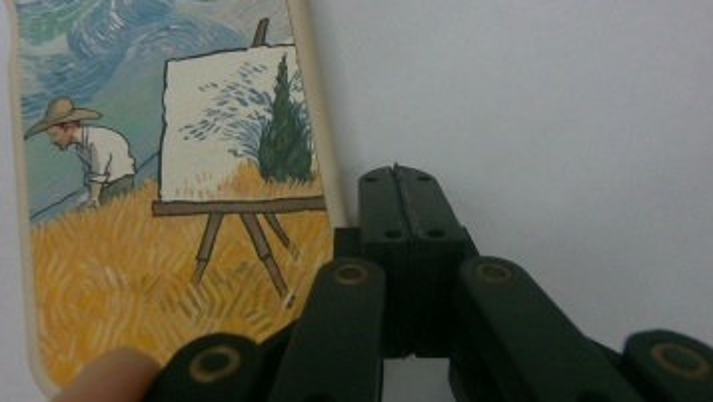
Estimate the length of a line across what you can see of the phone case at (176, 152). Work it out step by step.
True size: about 8.2 cm
Edges: (17, 164), (330, 141)
Size in the image = sqrt((330 - 17)^2 + (164 - 141)^2) = 314 px
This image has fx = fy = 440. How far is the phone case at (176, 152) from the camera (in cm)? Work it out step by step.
Distance = focal length * true size / size in the image = 440 * 8.2 / 314 = 11.5 cm
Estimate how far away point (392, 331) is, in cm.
7.8
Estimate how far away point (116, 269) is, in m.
0.105
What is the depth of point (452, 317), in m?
0.077
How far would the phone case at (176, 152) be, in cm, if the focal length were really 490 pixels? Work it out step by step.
Distance = focal length * true size / size in the image = 490 * 8.2 / 314 = 12.8 cm
